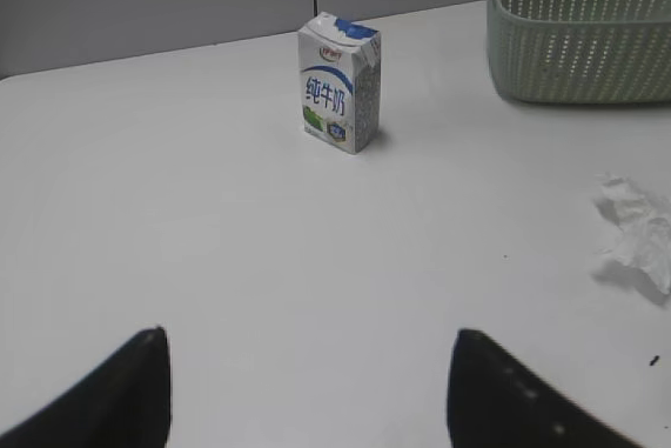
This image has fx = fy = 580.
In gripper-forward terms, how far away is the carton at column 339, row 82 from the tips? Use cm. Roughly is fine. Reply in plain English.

The forward distance from the fingertips along the gripper's axis to the carton at column 339, row 82 is 38 centimeters.

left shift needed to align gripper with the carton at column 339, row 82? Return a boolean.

False

